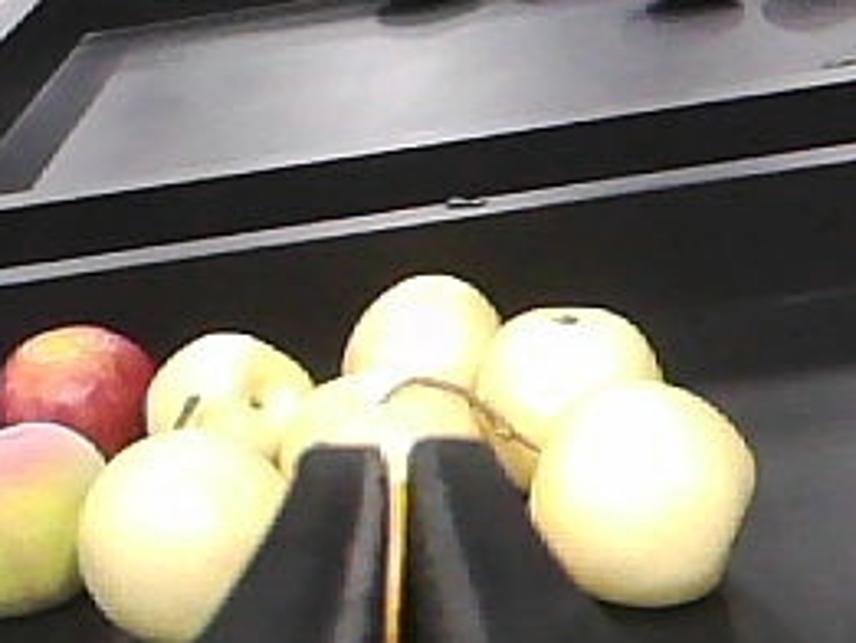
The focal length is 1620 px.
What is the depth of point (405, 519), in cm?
10.9
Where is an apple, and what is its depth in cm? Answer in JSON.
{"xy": [8, 500], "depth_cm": 65.4}
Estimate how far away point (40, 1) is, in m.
1.526
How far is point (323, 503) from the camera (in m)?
0.105
